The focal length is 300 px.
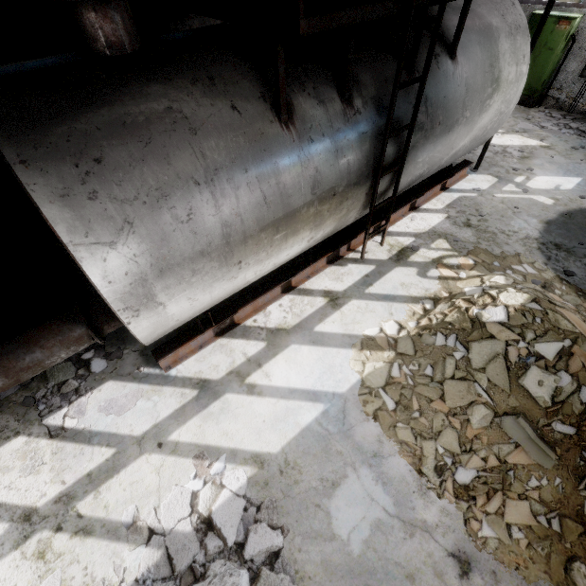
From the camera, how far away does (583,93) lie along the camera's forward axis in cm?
1029

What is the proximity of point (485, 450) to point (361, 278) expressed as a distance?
3.32 metres

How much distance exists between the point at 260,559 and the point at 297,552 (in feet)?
1.37

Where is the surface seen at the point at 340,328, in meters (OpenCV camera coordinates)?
(0.83, 0.61, 5.31)

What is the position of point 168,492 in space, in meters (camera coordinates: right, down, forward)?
(-1.58, 2.53, 3.81)

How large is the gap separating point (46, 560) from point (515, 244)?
9148mm

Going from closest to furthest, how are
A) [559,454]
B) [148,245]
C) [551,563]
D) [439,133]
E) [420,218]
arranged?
[148,245] < [551,563] < [559,454] < [439,133] < [420,218]

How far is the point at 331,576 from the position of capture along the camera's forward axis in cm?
328

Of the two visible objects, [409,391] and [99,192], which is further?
[409,391]

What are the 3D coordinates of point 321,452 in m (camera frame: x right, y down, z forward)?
(0.38, 2.14, 4.05)

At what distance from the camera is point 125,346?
5.20 metres

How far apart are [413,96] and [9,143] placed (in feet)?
16.5

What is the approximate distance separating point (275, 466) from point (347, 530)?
109 cm

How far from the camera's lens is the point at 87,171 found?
2708 millimetres

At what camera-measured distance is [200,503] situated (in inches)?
147

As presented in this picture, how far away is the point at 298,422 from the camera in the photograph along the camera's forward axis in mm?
4311

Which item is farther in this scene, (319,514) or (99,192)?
(319,514)

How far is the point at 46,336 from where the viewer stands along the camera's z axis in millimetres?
3945

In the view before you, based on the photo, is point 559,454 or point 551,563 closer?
point 551,563

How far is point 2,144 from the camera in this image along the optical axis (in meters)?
2.49

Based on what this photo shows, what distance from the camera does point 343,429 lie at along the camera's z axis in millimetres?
4239

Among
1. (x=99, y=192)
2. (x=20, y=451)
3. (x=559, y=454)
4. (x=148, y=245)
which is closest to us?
(x=99, y=192)

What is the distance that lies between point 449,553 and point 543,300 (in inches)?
144
